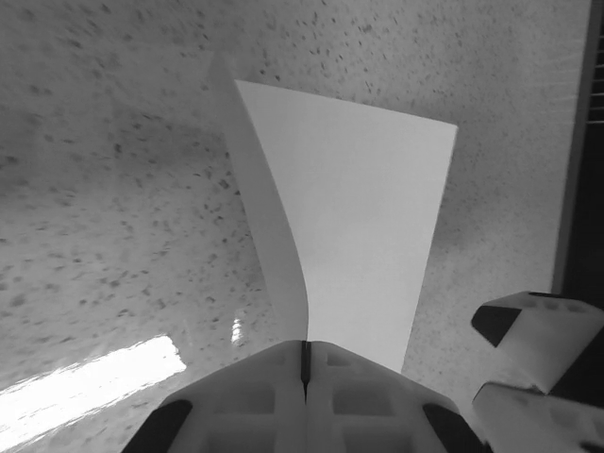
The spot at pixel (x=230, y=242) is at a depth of 16.7 centimetres.
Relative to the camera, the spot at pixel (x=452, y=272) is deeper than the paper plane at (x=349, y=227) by 10.1 centimetres.
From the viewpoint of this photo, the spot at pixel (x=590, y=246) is 50.5 centimetres away.
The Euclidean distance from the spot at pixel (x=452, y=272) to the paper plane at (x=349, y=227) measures 14.8 centimetres.
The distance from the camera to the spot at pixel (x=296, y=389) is 6.7 centimetres.
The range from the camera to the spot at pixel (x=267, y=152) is 17.2 centimetres.
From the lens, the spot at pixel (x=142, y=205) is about 13.9 centimetres away.
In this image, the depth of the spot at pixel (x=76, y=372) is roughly 13.4 centimetres.
